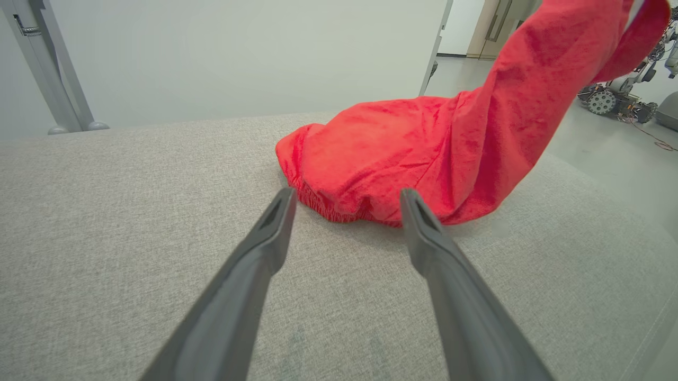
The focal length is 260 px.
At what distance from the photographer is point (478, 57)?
3.346m

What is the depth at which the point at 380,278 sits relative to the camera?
7.25 inches

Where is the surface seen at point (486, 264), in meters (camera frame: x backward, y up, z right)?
(-0.212, -0.068, 0.122)

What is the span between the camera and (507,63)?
0.168 meters

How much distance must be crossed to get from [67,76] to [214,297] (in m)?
0.666

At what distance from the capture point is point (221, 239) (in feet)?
0.602

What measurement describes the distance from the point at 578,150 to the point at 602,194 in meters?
1.524

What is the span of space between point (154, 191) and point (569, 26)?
0.318 m

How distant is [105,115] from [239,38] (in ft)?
1.072

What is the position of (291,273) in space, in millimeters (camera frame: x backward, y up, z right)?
(-173, -61, -32)

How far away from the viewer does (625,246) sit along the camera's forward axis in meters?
0.271

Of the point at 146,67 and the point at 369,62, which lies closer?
the point at 146,67

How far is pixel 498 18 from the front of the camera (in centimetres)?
311.2

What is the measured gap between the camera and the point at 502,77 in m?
0.172

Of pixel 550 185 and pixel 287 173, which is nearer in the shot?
pixel 287 173

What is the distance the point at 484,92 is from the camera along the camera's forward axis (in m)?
0.175

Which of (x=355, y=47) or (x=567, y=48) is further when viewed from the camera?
(x=355, y=47)
